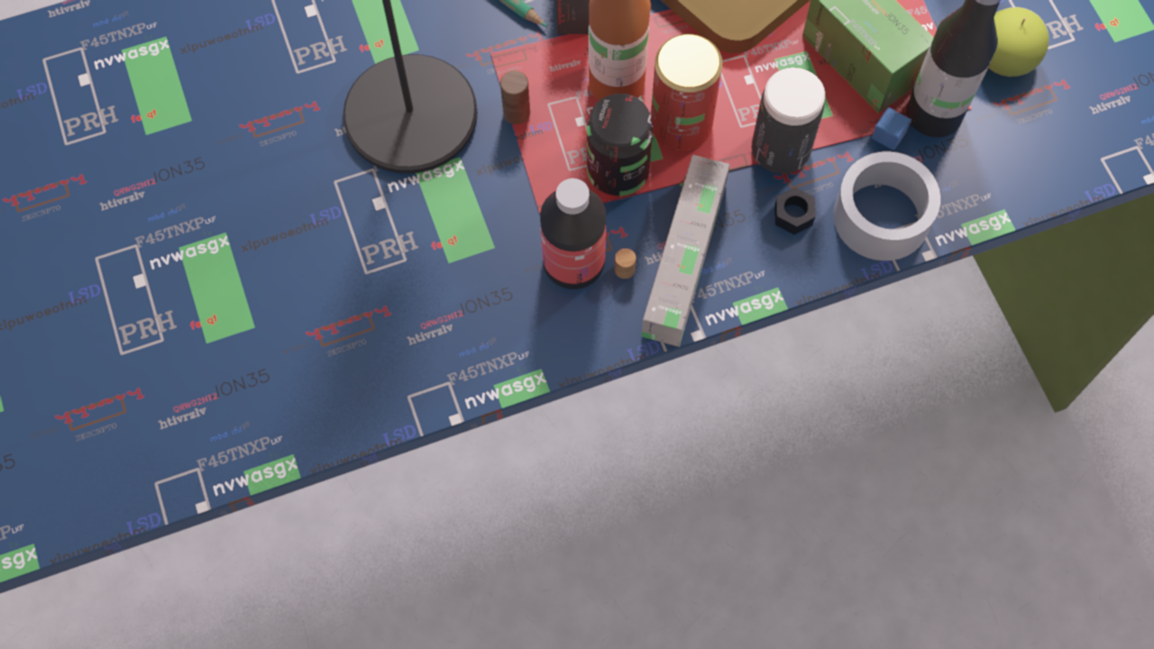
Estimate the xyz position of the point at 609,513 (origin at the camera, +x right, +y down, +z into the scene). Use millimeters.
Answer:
(51, 294, 2249)

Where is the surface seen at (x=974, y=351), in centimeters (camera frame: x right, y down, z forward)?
(64.6, 4.3, 235.0)

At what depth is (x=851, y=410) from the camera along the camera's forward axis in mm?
2312

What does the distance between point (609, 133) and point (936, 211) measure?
0.33 m

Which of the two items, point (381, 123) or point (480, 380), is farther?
point (381, 123)

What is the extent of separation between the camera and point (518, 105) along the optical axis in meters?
1.48

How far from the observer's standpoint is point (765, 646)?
216.9 cm

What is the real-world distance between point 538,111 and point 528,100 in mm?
34

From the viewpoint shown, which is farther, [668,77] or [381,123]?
[381,123]

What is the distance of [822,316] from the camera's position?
7.790 feet

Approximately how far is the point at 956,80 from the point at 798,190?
0.611 ft

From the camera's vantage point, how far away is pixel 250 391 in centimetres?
140.8

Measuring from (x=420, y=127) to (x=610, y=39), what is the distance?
0.750ft

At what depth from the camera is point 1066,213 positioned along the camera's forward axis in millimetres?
1479

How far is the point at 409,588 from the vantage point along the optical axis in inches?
86.83

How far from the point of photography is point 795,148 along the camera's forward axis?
144.1 centimetres

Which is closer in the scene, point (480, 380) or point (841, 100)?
point (480, 380)
